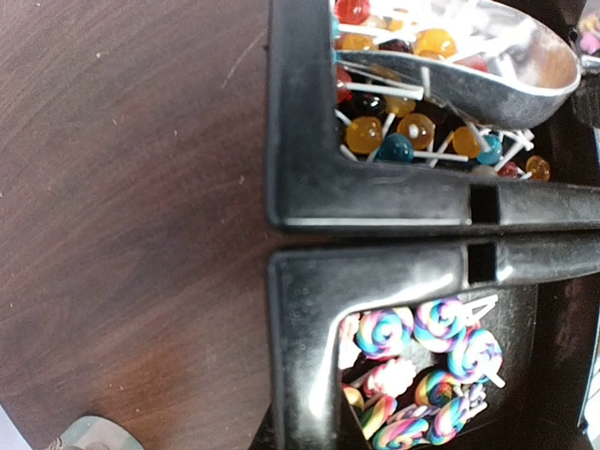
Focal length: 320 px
camera proximity the spot at column 442, row 54 vs the spot at column 202, row 74 ... spot at column 442, row 54
range offset the spot at column 40, row 237 behind the spot at column 387, row 367 (metres) ... 0.05
which nearer the spot at column 116, row 147 vs the spot at column 464, row 380 ... spot at column 464, row 380
the spot at column 374, row 404 distance to camera (metres) ... 0.11
the spot at column 387, row 367 / the spot at column 202, row 74 distance (metres) ... 0.18
distance the spot at column 40, row 237 to the spot at column 374, row 404 (metres) ... 0.23
